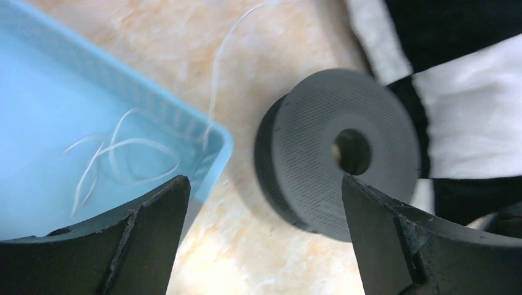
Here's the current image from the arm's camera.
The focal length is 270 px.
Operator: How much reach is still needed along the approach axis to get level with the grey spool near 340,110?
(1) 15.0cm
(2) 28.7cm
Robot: (1) 15.0cm
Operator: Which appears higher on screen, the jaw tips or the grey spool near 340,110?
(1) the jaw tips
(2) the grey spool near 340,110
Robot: (2) the grey spool near 340,110
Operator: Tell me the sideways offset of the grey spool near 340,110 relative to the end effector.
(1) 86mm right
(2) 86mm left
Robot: (1) 86mm right
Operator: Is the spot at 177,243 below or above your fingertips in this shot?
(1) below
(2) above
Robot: (1) below
